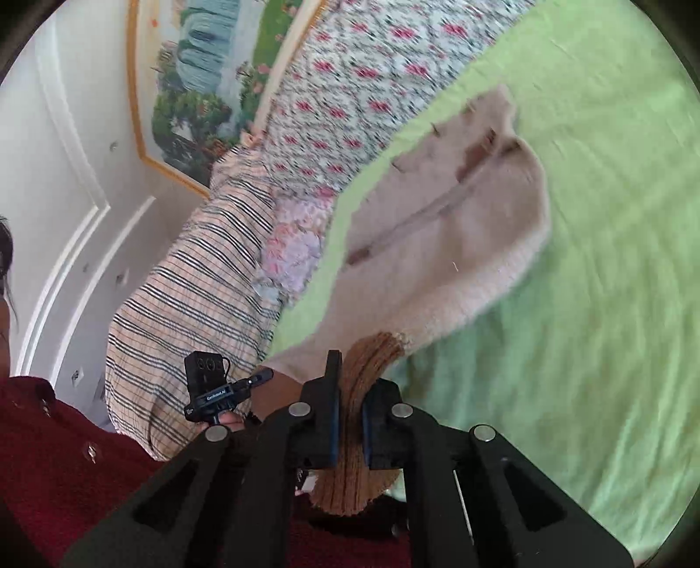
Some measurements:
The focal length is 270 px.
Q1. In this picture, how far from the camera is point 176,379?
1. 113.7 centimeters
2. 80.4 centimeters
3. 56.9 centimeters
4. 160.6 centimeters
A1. 3. 56.9 centimeters

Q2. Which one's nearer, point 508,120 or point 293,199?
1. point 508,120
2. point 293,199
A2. 1. point 508,120

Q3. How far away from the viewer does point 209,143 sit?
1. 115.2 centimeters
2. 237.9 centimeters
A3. 1. 115.2 centimeters

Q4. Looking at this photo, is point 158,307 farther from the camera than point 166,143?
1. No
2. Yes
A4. 1. No

